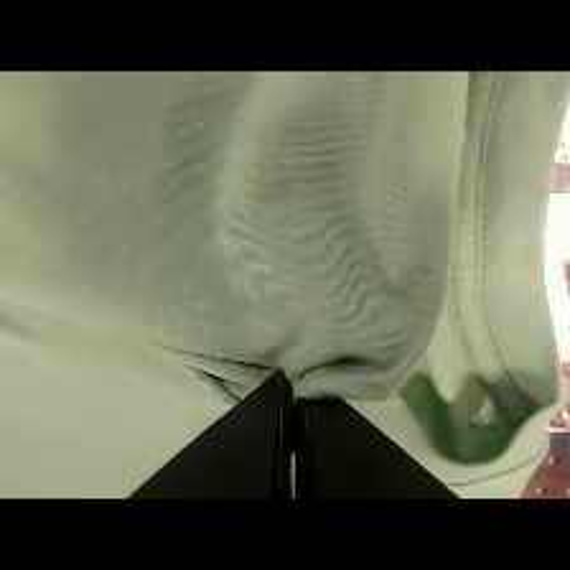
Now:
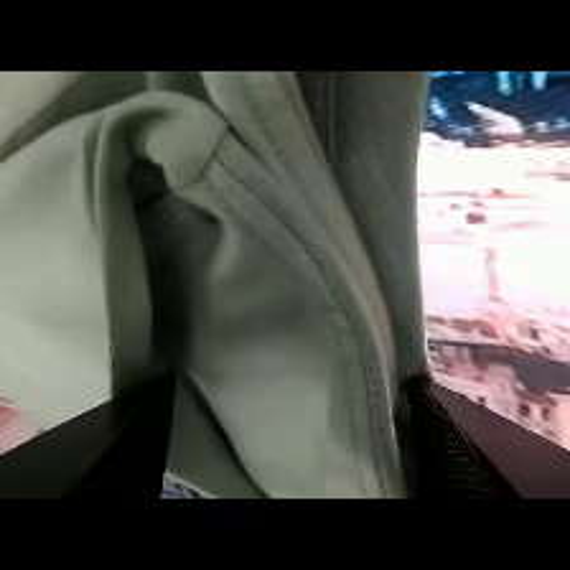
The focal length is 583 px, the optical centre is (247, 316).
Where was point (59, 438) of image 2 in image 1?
on the gripper
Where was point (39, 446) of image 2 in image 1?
on the gripper
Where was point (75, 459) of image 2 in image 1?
on the gripper
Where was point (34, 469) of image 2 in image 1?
on the gripper
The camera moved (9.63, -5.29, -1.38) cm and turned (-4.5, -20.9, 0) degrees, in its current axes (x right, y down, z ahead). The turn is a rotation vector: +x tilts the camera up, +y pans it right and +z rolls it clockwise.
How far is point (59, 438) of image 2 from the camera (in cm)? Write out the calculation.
Same point in image 1: it moves with the camera, so can't triangulate
Depth ≈ 12.6 cm
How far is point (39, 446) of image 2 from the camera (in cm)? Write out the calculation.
Same point in image 1: it moves with the camera, so can't triangulate
Depth ≈ 12.2 cm
